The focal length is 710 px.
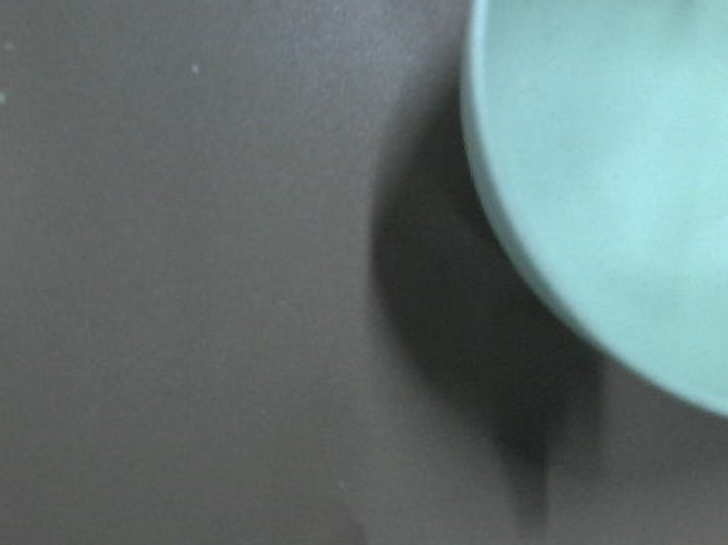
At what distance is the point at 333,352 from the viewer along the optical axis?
177 mm

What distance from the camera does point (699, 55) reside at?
0.18 m

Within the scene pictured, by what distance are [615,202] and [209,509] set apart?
0.13 meters

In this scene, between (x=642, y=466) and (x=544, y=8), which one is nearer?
(x=544, y=8)

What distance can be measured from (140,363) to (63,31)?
0.273ft

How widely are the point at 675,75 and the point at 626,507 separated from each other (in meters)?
0.11

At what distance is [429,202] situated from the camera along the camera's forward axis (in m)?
0.18

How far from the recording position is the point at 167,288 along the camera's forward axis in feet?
0.56

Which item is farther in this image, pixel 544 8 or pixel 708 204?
pixel 708 204

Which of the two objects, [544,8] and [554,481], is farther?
[554,481]

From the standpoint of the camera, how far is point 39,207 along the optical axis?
0.17m

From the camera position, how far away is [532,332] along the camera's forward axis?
0.604 ft

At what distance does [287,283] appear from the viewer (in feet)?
0.58

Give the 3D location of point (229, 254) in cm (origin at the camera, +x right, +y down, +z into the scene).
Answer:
(-3.3, -0.4, 17.4)

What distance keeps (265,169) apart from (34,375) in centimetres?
7.4

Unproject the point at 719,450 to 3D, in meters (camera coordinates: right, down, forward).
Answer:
(0.094, 0.047, 0.190)

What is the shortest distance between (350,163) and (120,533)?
10.6 centimetres

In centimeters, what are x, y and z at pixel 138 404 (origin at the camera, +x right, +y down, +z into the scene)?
(-5.4, 3.2, 17.0)

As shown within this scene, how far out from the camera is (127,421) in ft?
0.56

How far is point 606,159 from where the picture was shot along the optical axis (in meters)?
0.18

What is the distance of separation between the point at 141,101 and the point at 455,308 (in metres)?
0.09
